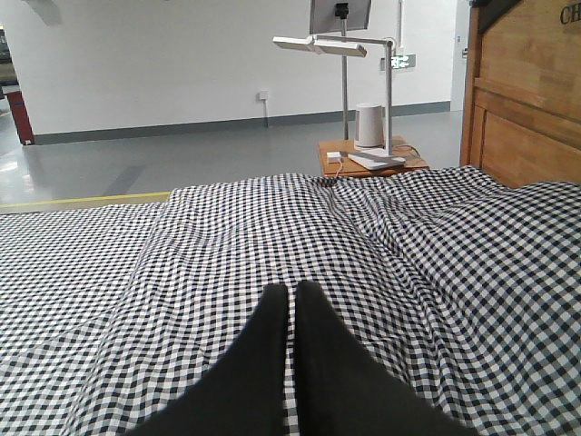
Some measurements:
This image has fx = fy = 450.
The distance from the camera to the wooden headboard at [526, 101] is 109 cm.
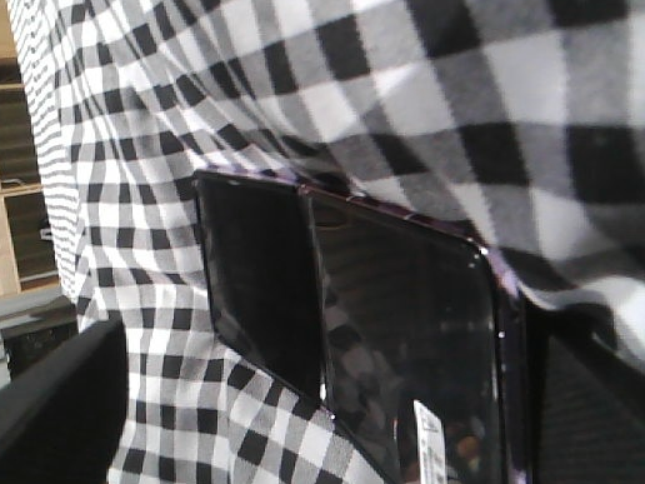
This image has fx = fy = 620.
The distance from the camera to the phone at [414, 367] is 14 cm.
